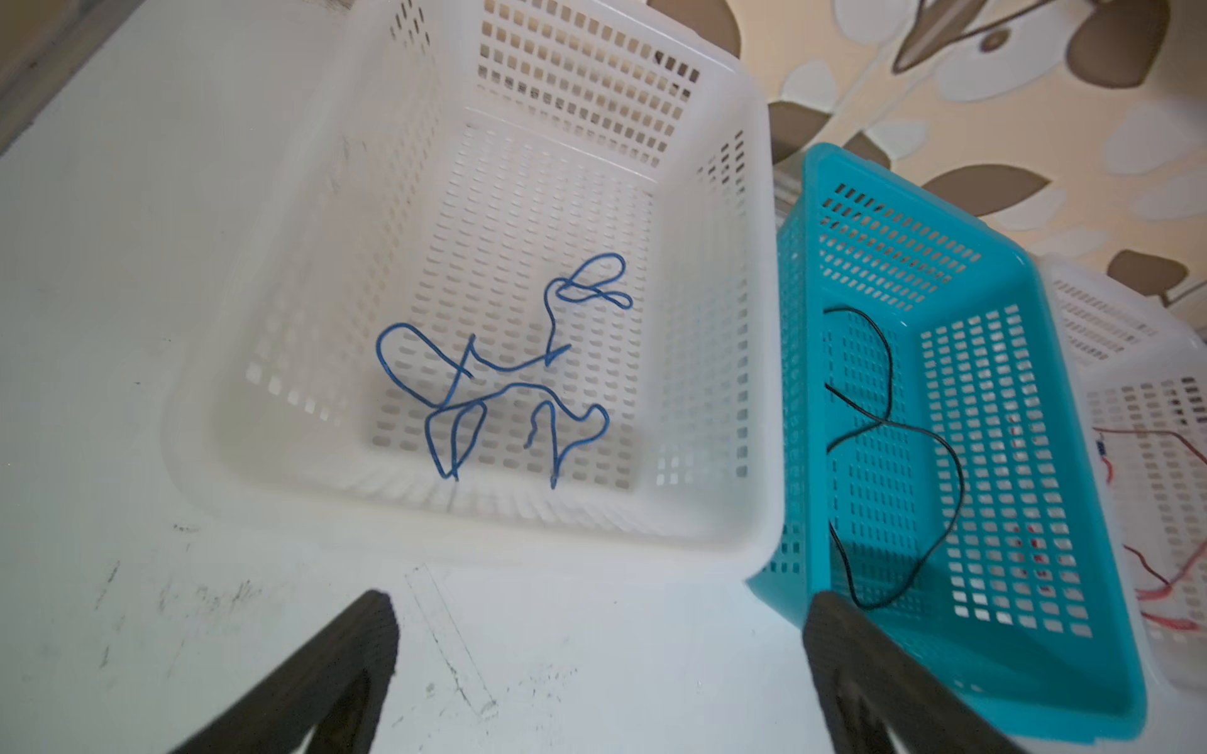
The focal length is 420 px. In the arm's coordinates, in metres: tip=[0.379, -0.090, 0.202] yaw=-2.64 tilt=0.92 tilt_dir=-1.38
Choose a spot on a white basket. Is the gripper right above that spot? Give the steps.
White basket: pixel (517, 137)
Spot straight below the gripper: (489, 580)
Gap right in the picture ≈ -0.011 m (as if seen from straight overhead; perspective puts the point's pixel right of the landing spot)
Gap up in the picture ≈ 0.328 m
Picture right, in the arm's axes = (cos(yaw), sin(yaw)) = (cos(-2.64), sin(-2.64)) = (-0.877, -0.481)
Picture up, in the arm's axes = (-sin(yaw), cos(yaw)) = (0.481, -0.877)
Move = gap right * picture right + gap up * picture up = -0.011 * (-0.877, -0.481) + 0.328 * (0.481, -0.877) = (0.167, -0.282) m
Target = tip + move = (0.379, -0.090) + (0.167, -0.282) = (0.546, -0.372) m
Distance to move = sqrt(0.167^2 + (-0.282)^2) = 0.328 m
Lined up (within 0.02 m)? 0.328 >= 0.02, so no
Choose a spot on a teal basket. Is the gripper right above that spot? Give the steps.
Teal basket: pixel (1012, 614)
Spot straight below the gripper: (489, 580)
Gap right in the picture ≈ 0.382 m
Gap up in the picture ≈ -0.026 m
Picture right, in the arm's axes = (cos(yaw), sin(yaw)) = (cos(-2.64), sin(-2.64)) = (-0.877, -0.481)
Picture up, in the arm's axes = (-sin(yaw), cos(yaw)) = (0.481, -0.877)
Move = gap right * picture right + gap up * picture up = 0.382 * (-0.877, -0.481) + (-0.026) * (0.481, -0.877) = (-0.348, -0.161) m
Target = tip + move = (0.379, -0.090) + (-0.348, -0.161) = (0.031, -0.251) m
Distance to move = sqrt((-0.348)^2 + (-0.161)^2) = 0.383 m
Lined up (within 0.02 m)? 0.383 >= 0.02, so no
